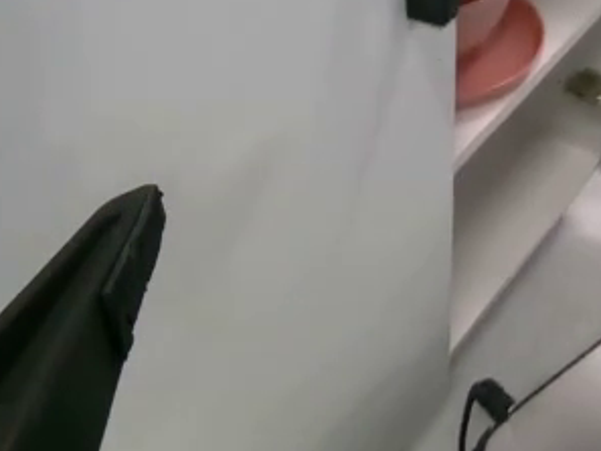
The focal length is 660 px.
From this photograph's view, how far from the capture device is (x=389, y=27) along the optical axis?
0.965 ft

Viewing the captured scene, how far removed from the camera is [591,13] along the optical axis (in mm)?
548

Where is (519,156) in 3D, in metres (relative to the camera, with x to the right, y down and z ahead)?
(0.276, -0.087, 0.814)

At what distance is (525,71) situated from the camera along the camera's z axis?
0.495 m

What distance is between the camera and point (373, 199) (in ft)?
1.156

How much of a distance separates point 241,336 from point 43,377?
0.224 metres

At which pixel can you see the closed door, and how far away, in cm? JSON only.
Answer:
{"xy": [31, 35], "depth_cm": 17.2}

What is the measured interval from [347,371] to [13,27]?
0.306 meters

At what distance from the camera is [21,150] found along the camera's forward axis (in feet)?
0.605

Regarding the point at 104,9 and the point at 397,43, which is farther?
the point at 397,43

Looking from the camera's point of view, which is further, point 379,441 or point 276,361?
point 379,441

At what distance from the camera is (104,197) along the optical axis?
0.697 feet

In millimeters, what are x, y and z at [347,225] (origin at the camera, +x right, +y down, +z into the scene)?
(24, 0, 340)

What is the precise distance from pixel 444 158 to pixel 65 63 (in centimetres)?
26.5

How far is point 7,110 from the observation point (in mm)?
176

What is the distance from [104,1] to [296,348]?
0.720ft

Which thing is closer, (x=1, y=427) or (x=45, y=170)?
(x=1, y=427)

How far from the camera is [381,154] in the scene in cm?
33.8
